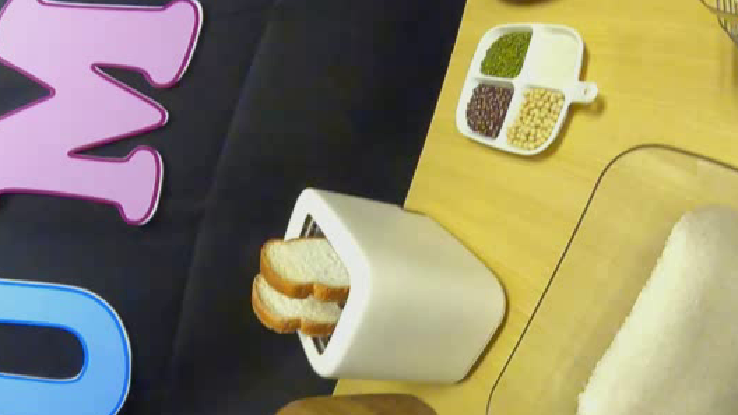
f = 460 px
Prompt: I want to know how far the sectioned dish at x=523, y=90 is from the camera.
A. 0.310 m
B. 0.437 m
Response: B

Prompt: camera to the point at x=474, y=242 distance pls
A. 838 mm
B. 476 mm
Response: B

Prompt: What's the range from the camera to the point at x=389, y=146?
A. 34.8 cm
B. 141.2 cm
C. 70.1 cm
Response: C

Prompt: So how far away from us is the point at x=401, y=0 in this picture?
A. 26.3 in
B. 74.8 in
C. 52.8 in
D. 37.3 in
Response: A

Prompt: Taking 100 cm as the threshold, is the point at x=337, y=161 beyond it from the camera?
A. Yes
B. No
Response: B

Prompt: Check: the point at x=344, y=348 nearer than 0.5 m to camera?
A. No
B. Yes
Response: B

